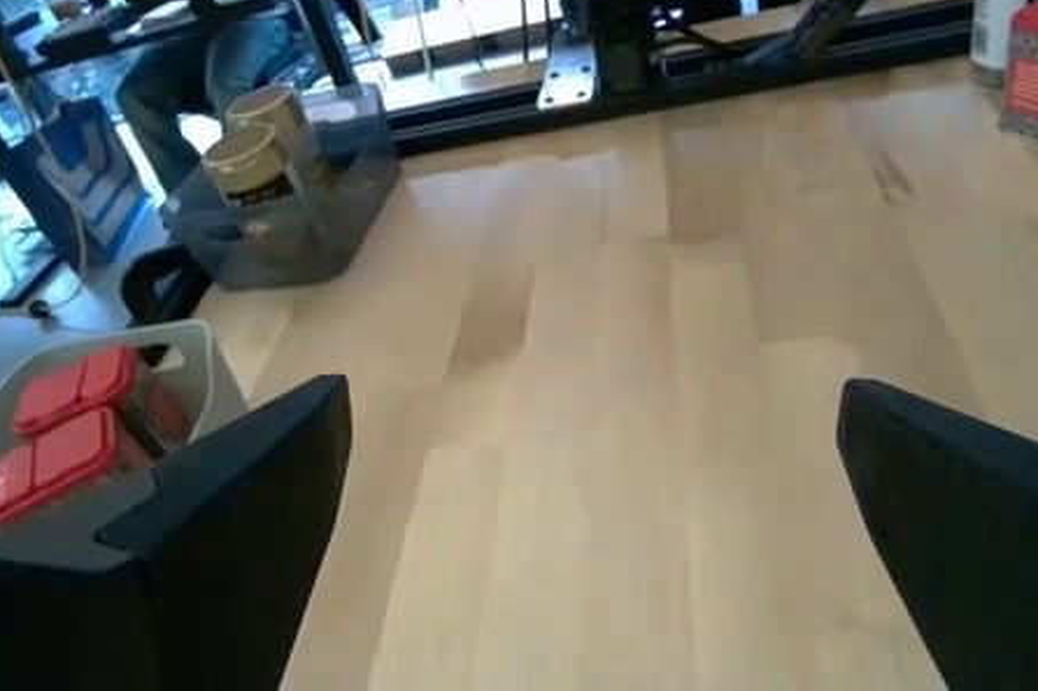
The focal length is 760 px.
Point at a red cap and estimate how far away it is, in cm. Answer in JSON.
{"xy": [91, 380], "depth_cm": 41.5}
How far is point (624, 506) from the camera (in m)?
0.363
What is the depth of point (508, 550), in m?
0.361
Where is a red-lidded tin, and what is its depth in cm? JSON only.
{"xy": [82, 454], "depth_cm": 36.7}
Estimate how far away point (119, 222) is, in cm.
286.4
